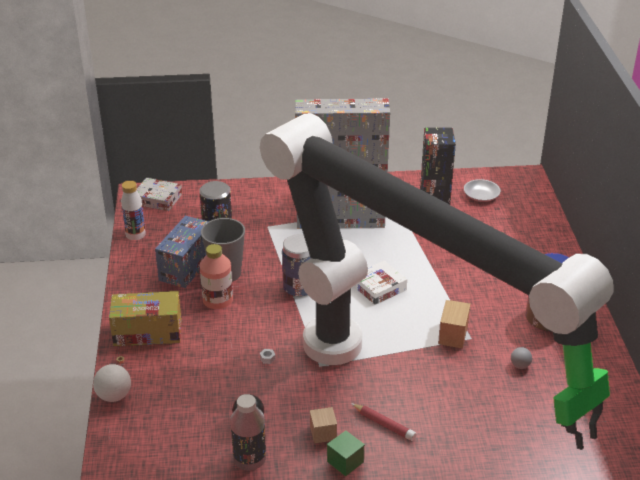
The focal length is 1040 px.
How far is the ball located at (521, 358) from where the picture was taken? [metres] Number only.
1.93
Is the bottle located at (248, 434) nearer the camera than the bowl located at (481, 190), or is it the reverse?
bottle
camera to the box located at (438, 162) distance pls
[metres] Number only.
2.25
depth from camera for the spot at (26, 362)
[metres] Number only.
3.22
From the camera, how far is the spot at (436, 239)? [metres] Number only.
1.64
Quick one: the spot at (570, 394) or the spot at (158, 286), which is farther out from the camera?
spot at (158, 286)
